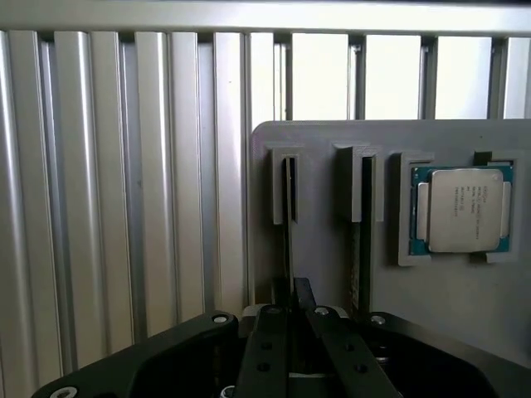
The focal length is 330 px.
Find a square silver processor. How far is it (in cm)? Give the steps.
Position in the image: (465, 195)
Endpoints: (465, 168), (465, 252)
Span in pixels = 252 - 168 = 84 px
Real span: about 4.2 cm
Depth = focal length * real span / span in pixels = 330 * 4.2 / 84 = 16.5 cm
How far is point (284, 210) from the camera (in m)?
0.148
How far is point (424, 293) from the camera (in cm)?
17.8
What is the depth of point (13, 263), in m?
0.175
